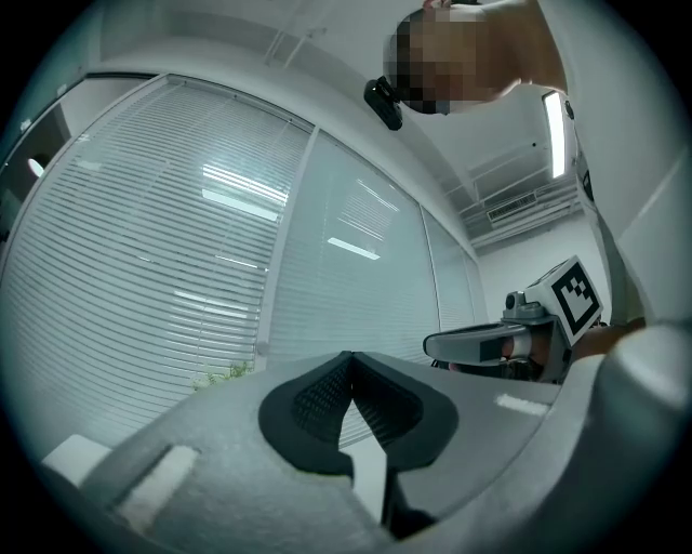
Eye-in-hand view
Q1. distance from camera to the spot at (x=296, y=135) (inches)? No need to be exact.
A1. It's 29 inches away.

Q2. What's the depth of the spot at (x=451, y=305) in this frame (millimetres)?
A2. Around 1244 millimetres.

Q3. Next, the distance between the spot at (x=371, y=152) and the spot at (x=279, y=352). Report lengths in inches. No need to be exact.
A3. Approximately 58 inches.

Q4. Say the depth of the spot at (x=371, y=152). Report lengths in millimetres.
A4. Around 1137 millimetres.

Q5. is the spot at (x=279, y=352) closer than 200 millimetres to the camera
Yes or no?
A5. no

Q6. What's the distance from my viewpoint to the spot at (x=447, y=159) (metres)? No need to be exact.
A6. 1.76 metres, roughly.

